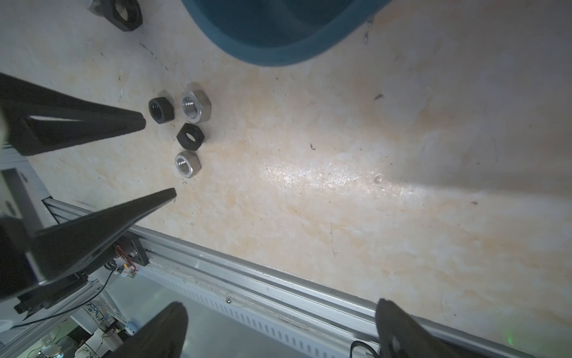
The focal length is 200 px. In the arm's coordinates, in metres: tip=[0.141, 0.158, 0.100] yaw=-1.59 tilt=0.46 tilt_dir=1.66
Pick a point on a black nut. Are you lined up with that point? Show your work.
Black nut: pixel (189, 129)
Spot straight below the gripper: (332, 204)
Gap right in the picture ≈ -0.134 m
Gap up in the picture ≈ 0.046 m
Picture right, in the arm's axes = (cos(yaw), sin(yaw)) = (cos(-1.59), sin(-1.59)) = (-0.019, -1.000)
Picture up, in the arm's axes = (-sin(yaw), cos(yaw)) = (1.000, -0.019)
Move = gap right × picture right + gap up × picture up = -0.134 × (-0.019, -1.000) + 0.046 × (1.000, -0.019) = (0.049, 0.133) m
New position = tip + move = (0.141, 0.158) + (0.049, 0.133) = (0.190, 0.291) m
Distance to move = √(0.049² + 0.133²) = 0.142 m
Lined up (within 0.02 m)? 0.142 ≥ 0.02, so no
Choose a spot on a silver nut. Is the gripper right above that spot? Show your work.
Silver nut: pixel (195, 103)
Spot straight below the gripper: (332, 204)
Gap right in the picture ≈ -0.125 m
Gap up in the picture ≈ 0.067 m
Picture right, in the arm's axes = (cos(yaw), sin(yaw)) = (cos(-1.59), sin(-1.59)) = (-0.019, -1.000)
Picture up, in the arm's axes = (-sin(yaw), cos(yaw)) = (1.000, -0.019)
Move = gap right × picture right + gap up × picture up = -0.125 × (-0.019, -1.000) + 0.067 × (1.000, -0.019) = (0.069, 0.124) m
New position = tip + move = (0.141, 0.158) + (0.069, 0.124) = (0.210, 0.282) m
Distance to move = √(0.069² + 0.124²) = 0.142 m
Lined up (within 0.02 m)? 0.142 ≥ 0.02, so no
